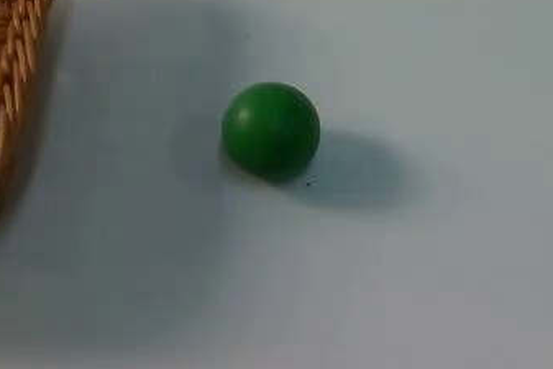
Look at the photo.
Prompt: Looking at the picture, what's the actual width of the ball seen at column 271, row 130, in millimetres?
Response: Roughly 43 millimetres.

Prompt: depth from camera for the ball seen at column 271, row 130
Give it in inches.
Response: Around 17.0 inches.

